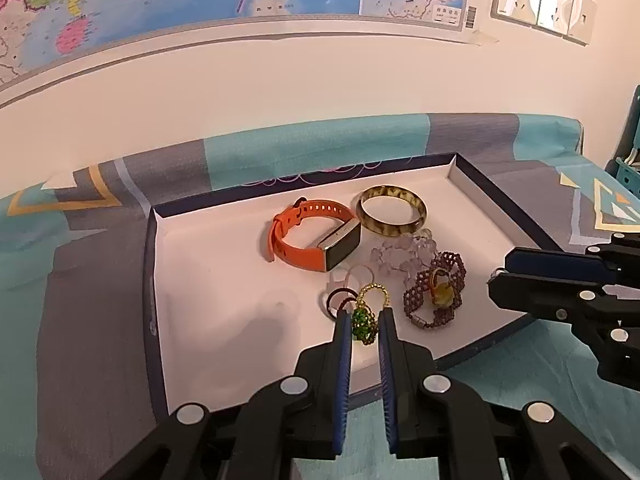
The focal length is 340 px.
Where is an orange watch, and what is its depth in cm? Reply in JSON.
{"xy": [339, 242], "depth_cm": 23.4}
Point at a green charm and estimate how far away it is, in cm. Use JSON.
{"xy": [364, 326], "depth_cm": 19.8}
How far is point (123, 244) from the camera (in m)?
0.24
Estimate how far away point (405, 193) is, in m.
0.31
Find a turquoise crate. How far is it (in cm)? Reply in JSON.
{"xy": [633, 180], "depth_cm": 66.8}
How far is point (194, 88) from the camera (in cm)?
26.5
